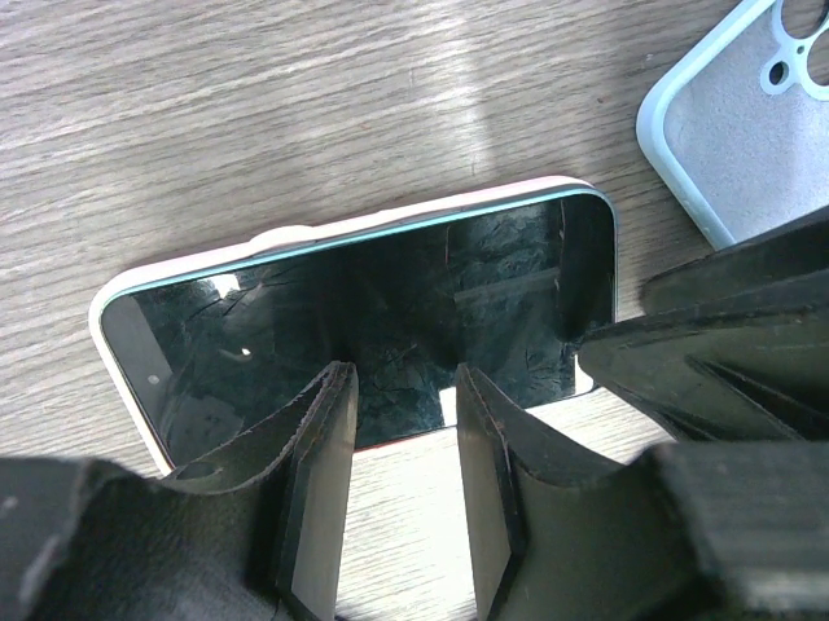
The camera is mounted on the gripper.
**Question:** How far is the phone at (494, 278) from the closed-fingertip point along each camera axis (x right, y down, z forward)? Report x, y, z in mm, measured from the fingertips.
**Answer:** (26, -28, -1)

